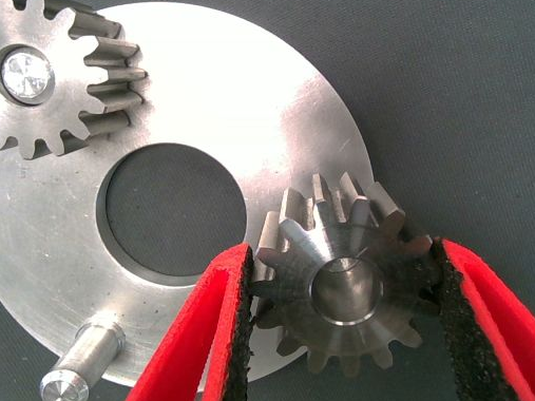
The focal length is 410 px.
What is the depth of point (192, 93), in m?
0.126
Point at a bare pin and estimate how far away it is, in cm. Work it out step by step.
Position in the image: (83, 362)
Opposite edges: (65, 352), (100, 378)
Size in the image = √((100 − 65)² + (378 − 352)²) = 44 px
Physical size ≈ 1.4 cm
Distance from the camera = focal length × physical size ÷ size in the image = 410 × 1.4 ÷ 44 = 13.0 cm
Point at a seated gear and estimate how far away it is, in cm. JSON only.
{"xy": [31, 77], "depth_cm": 9.9}
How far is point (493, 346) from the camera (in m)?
0.065
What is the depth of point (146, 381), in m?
0.062
